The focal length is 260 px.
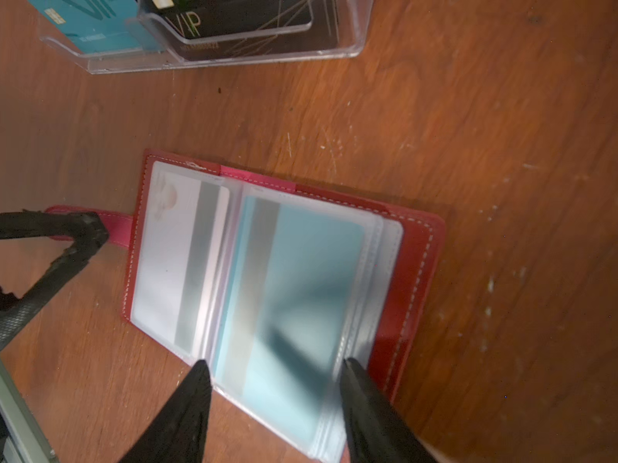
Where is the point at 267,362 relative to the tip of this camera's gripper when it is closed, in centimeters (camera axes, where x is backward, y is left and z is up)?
(-1.9, 0.5, -0.5)

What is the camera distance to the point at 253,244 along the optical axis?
0.374 ft

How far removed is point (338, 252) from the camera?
0.10 metres

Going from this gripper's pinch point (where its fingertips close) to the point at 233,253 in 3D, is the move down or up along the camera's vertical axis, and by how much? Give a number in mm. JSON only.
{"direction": "up", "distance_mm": 39}

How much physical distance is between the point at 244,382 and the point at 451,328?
88 millimetres

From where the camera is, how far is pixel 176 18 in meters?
0.11

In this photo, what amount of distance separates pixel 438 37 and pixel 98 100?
21.3 cm

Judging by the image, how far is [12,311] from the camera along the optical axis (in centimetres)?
10.8

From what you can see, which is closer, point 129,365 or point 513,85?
point 513,85

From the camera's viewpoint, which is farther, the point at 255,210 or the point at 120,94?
the point at 120,94

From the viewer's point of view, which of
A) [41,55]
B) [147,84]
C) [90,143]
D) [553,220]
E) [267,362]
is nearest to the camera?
[553,220]

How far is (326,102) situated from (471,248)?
76mm

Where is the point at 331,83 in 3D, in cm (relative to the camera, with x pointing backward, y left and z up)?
(-11.2, -0.9, 5.9)

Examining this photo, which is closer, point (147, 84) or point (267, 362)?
point (267, 362)

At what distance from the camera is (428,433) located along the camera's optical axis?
0.10 m

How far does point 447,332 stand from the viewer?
10.0cm

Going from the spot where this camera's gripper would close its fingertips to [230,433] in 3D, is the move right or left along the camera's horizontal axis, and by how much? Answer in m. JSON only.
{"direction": "left", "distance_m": 0.028}

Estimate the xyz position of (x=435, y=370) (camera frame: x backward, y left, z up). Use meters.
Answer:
(-0.101, -0.044, -0.047)

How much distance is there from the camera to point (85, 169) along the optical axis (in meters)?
0.18

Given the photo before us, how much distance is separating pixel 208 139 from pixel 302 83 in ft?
0.19

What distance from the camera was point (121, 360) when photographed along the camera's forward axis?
16.5cm

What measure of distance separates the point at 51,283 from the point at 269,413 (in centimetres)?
12.0

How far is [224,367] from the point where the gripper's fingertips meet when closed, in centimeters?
4.1

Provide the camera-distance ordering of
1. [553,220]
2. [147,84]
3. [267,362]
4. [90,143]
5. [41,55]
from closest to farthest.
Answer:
1. [553,220]
2. [267,362]
3. [147,84]
4. [90,143]
5. [41,55]

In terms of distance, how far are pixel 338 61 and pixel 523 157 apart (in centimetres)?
7.4

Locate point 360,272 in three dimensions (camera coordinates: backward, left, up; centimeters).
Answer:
(-9.9, -1.8, -1.4)

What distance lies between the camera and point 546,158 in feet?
0.30
